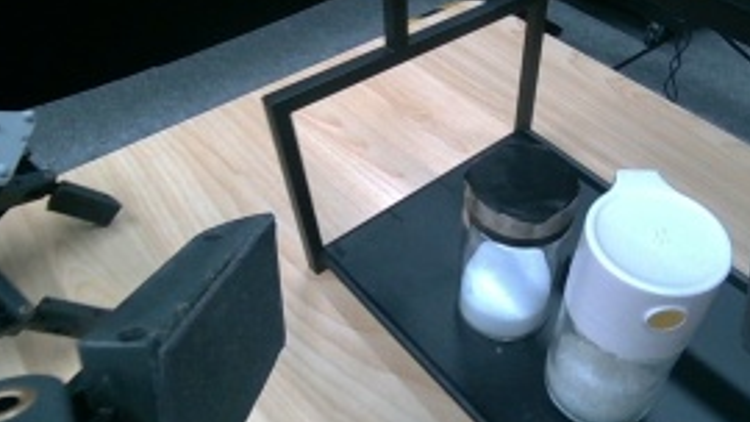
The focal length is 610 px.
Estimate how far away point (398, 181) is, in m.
0.467
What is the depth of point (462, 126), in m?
0.515
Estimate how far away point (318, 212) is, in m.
0.443
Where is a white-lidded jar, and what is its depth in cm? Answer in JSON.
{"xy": [654, 254], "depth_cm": 23.9}
